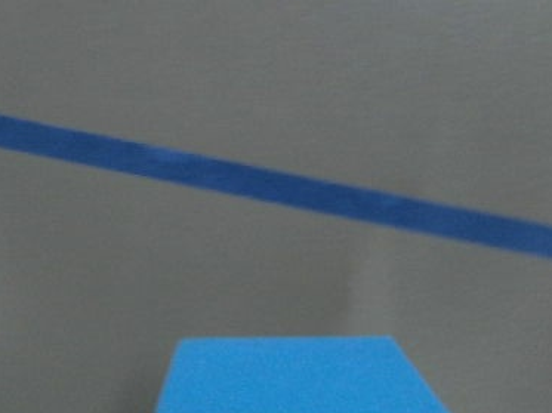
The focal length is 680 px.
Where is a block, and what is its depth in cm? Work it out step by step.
Pixel: (305, 409)
Edge pixels: (157, 405), (443, 405)
Size in pixels = 443 - 157 = 286 px
True size ≈ 5.3 cm
Depth = focal length × true size / size in pixels = 680 × 5.3 / 286 = 12.6 cm
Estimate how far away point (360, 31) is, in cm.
21.2
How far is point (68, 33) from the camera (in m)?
0.214
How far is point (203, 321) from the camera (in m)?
0.211
